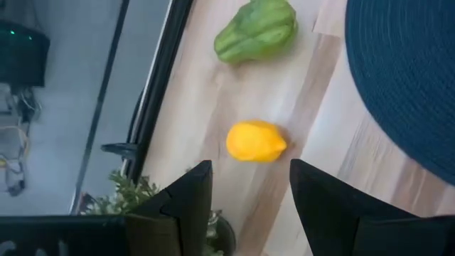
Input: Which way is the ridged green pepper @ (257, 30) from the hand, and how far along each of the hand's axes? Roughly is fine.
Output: right by 1 inch / up by 3 inches / forward by 7 inches
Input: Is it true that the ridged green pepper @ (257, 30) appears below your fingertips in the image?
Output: no
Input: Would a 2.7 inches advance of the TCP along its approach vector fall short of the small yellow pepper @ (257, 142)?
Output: yes
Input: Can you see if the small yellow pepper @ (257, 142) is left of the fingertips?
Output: no
